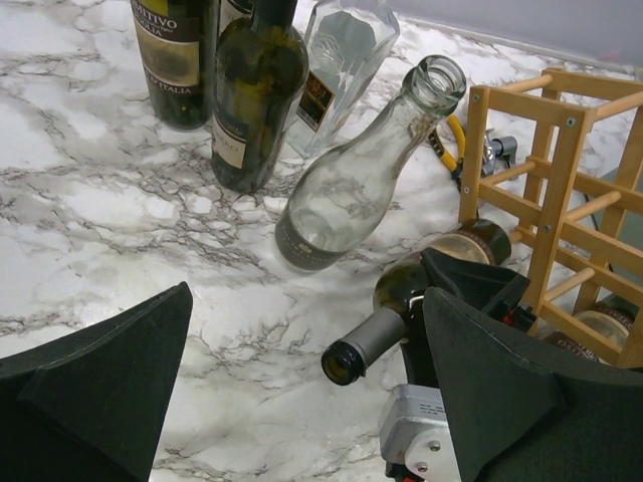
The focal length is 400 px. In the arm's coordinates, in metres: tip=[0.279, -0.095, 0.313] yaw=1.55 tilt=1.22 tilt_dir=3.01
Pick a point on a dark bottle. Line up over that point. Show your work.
Dark bottle: at (173, 27)
Going straight down, the gripper lands at: (235, 349)
Offset right in the picture ~ -0.084 m
Offset up in the picture ~ 0.245 m
Picture right, in the arm's axes = (cos(yaw), sin(yaw)) = (cos(1.55), sin(1.55)) = (0.021, 1.000)
Picture up, in the arm's axes = (-sin(yaw), cos(yaw)) = (-1.000, 0.021)
Move = offset right * picture right + offset up * picture up = -0.084 * (0.021, 1.000) + 0.245 * (-1.000, 0.021) = (-0.247, -0.079) m
Target = tip + move = (0.279, -0.095) + (-0.247, -0.079) = (0.032, -0.174) m
Distance to move = sqrt((-0.247)**2 + (-0.079)**2) = 0.259 m
Lined up before the move (within 0.02 m)? 0.259 >= 0.02, so no
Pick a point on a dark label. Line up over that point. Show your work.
Dark label: at (317, 97)
Going straight down, the gripper lands at: (235, 349)
Offset right in the picture ~ 0.055 m
Offset up in the picture ~ 0.244 m
Picture right, in the arm's axes = (cos(yaw), sin(yaw)) = (cos(1.55), sin(1.55)) = (0.021, 1.000)
Picture up, in the arm's axes = (-sin(yaw), cos(yaw)) = (-1.000, 0.021)
Move = offset right * picture right + offset up * picture up = 0.055 * (0.021, 1.000) + 0.244 * (-1.000, 0.021) = (-0.243, 0.060) m
Target = tip + move = (0.279, -0.095) + (-0.243, 0.060) = (0.036, -0.035) m
Distance to move = sqrt((-0.243)**2 + 0.060**2) = 0.250 m
Lined up before the move (within 0.02 m)? 0.250 >= 0.02, so no
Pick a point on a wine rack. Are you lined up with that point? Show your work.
Wine rack: at (546, 223)
Going straight down, the gripper lands at: (235, 349)
Offset right in the picture ~ 0.270 m
Offset up in the picture ~ 0.113 m
Picture right, in the arm's axes = (cos(yaw), sin(yaw)) = (cos(1.55), sin(1.55)) = (0.021, 1.000)
Picture up, in the arm's axes = (-sin(yaw), cos(yaw)) = (-1.000, 0.021)
Move = offset right * picture right + offset up * picture up = 0.270 * (0.021, 1.000) + 0.113 * (-1.000, 0.021) = (-0.107, 0.272) m
Target = tip + move = (0.279, -0.095) + (-0.107, 0.272) = (0.172, 0.177) m
Distance to move = sqrt((-0.107)**2 + 0.272**2) = 0.292 m
Lined up (within 0.02 m)? 0.292 >= 0.02, so no
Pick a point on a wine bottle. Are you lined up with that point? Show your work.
Wine bottle: at (262, 57)
Going straight down, the gripper lands at: (235, 349)
Offset right in the picture ~ -0.013 m (measured parallel to the ground, though from here the point appears right of the landing spot)
Offset up in the picture ~ 0.192 m
Picture right, in the arm's axes = (cos(yaw), sin(yaw)) = (cos(1.55), sin(1.55)) = (0.021, 1.000)
Picture up, in the arm's axes = (-sin(yaw), cos(yaw)) = (-1.000, 0.021)
Move = offset right * picture right + offset up * picture up = -0.013 * (0.021, 1.000) + 0.192 * (-1.000, 0.021) = (-0.192, -0.009) m
Target = tip + move = (0.279, -0.095) + (-0.192, -0.009) = (0.087, -0.104) m
Distance to move = sqrt((-0.192)**2 + (-0.009)**2) = 0.192 m
Lined up (within 0.02 m)? 0.192 >= 0.02, so no
